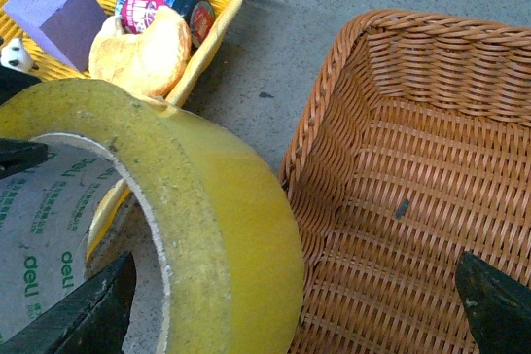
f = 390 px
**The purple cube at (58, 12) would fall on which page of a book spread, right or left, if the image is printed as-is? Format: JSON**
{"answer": "left"}

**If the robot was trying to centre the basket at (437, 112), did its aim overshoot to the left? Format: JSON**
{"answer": "yes"}

